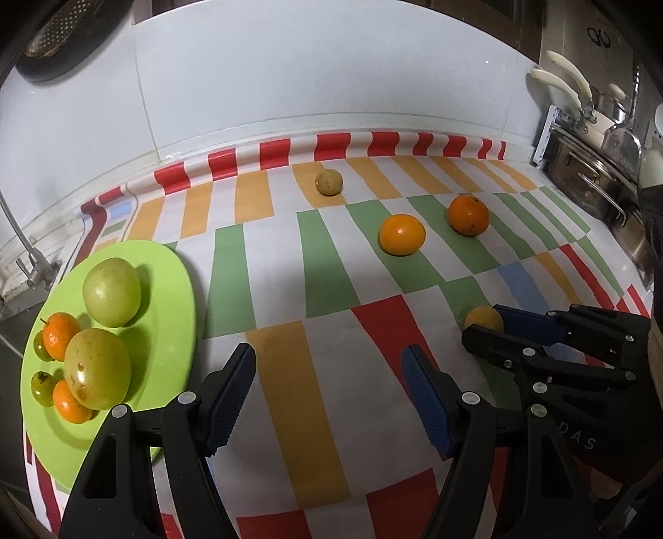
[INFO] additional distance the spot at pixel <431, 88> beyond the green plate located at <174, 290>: 122 mm
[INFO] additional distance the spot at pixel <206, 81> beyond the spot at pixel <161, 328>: 63 mm
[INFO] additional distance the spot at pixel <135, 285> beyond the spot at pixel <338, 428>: 24 mm
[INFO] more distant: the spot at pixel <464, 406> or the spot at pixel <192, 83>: the spot at pixel <192, 83>
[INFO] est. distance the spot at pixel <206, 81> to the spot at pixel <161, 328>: 272 mm
